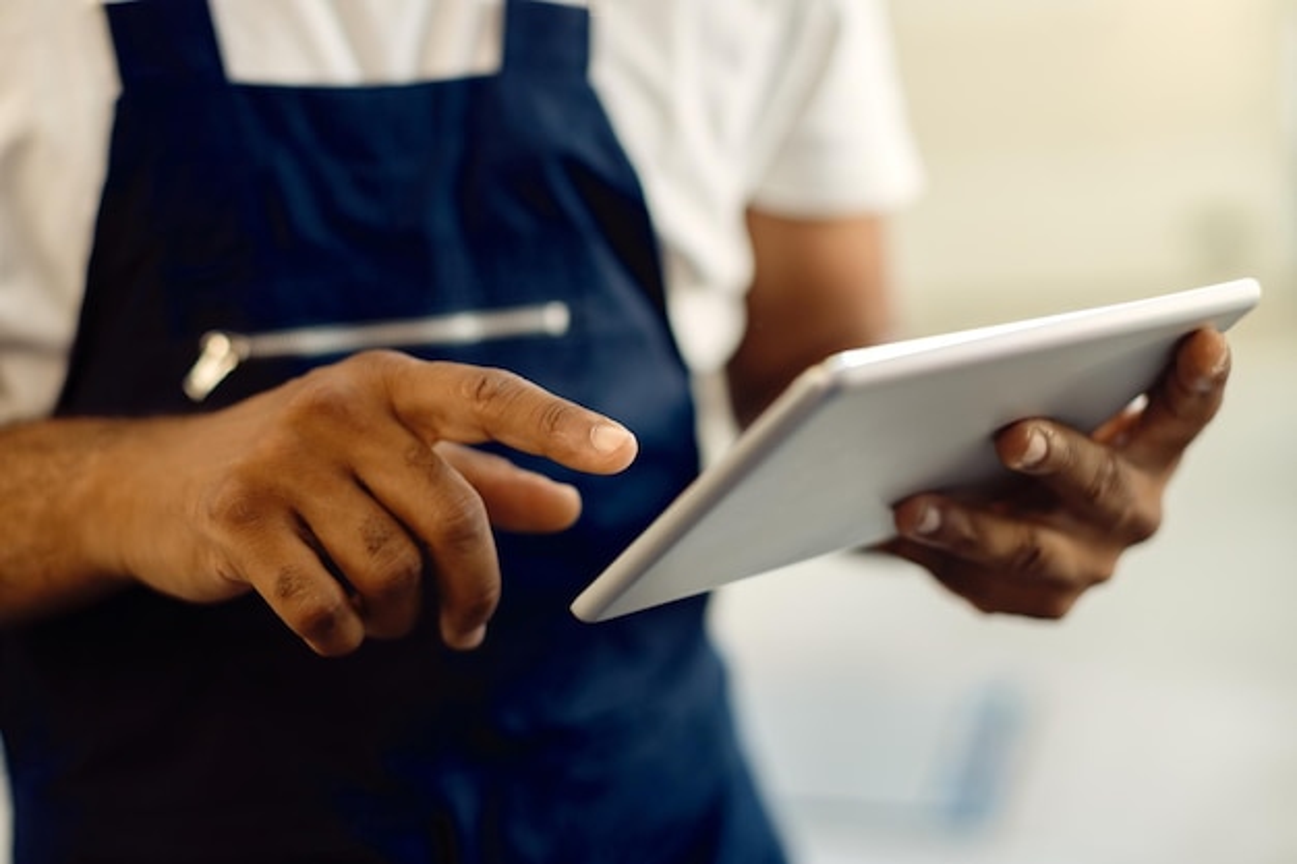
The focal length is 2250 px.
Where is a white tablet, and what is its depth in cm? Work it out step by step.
Pixel: (896, 442)
Edges: (572, 603), (1250, 280)
Size in pixels = sqrt((1250 - 572)^2 + (603 - 280)^2) = 751 px
Real size ≈ 25.0 cm
Distance from the camera = focal length * real size / size in pixels = 2250 * 25.0 / 751 = 74.9 cm
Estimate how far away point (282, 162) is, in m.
0.921
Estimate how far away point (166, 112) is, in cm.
90.7
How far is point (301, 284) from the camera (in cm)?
92.6
